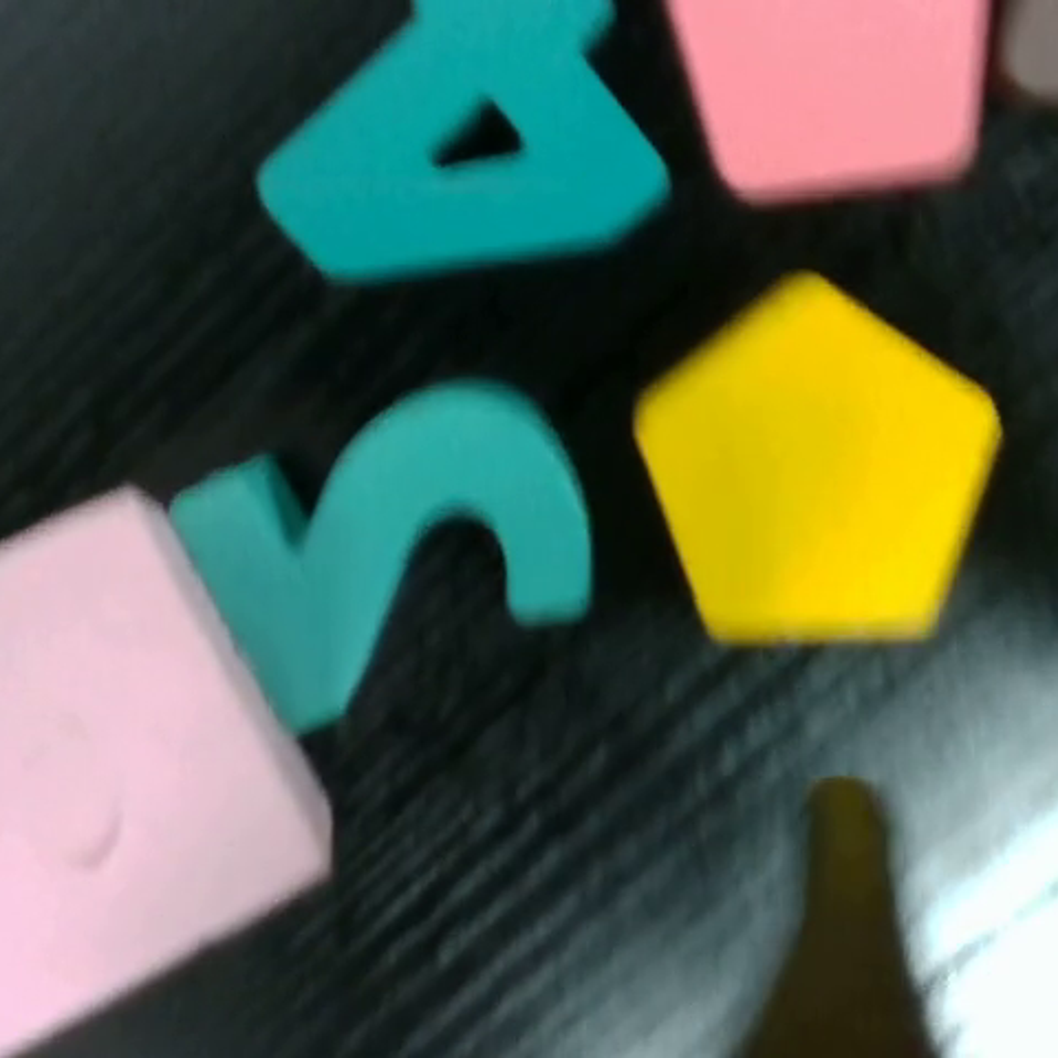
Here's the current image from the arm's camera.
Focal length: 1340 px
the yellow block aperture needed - 1.4 inches.
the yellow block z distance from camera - 5.1 inches.
